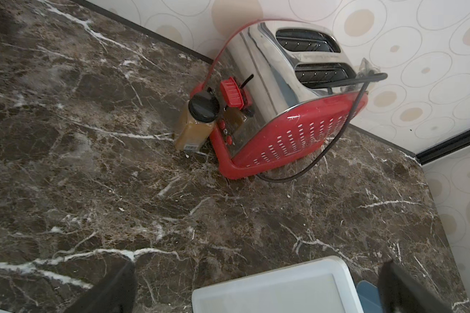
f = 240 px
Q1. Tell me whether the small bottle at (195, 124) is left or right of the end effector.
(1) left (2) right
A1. (1) left

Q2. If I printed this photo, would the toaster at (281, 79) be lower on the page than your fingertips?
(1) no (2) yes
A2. (1) no

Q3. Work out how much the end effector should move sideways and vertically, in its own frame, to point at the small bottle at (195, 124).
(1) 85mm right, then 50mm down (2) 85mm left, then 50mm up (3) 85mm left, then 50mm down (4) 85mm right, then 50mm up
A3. (3) 85mm left, then 50mm down

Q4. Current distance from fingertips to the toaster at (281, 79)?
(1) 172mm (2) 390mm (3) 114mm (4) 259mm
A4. (4) 259mm

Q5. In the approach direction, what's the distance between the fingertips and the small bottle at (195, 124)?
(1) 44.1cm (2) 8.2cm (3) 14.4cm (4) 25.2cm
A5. (4) 25.2cm

